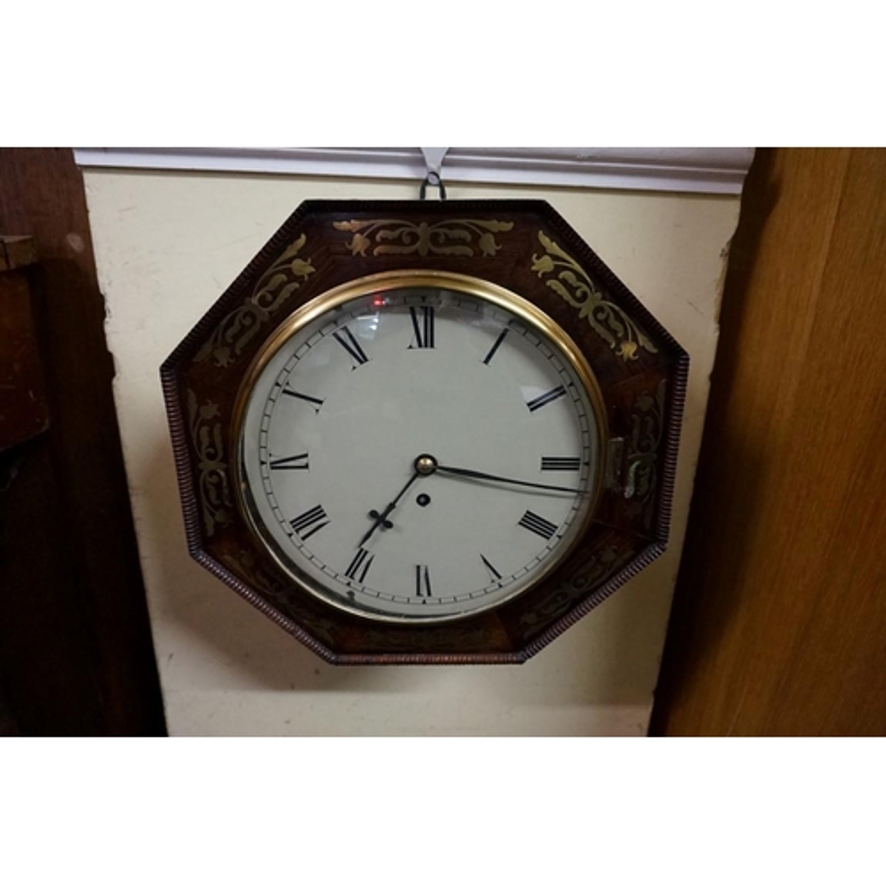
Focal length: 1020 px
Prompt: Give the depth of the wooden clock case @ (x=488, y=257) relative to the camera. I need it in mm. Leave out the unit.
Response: 850

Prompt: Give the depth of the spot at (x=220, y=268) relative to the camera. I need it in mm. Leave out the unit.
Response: 1001

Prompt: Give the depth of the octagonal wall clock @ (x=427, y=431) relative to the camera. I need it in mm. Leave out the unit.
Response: 901

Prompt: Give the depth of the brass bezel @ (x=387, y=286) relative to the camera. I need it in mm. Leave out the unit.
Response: 841

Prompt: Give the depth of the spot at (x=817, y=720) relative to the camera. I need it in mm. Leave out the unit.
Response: 1072

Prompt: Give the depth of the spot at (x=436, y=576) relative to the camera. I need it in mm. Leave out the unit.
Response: 947

